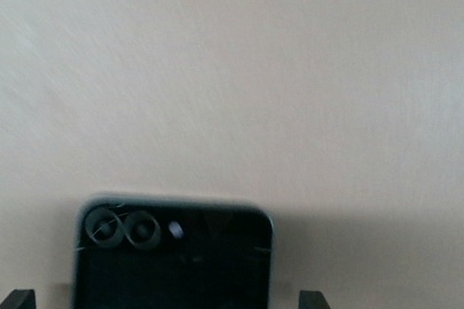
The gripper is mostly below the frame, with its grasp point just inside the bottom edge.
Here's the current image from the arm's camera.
How far off is the small squarish black phone at <171, 306> from whoever took this picture in inches? Leave out the unit.
=> 6.2
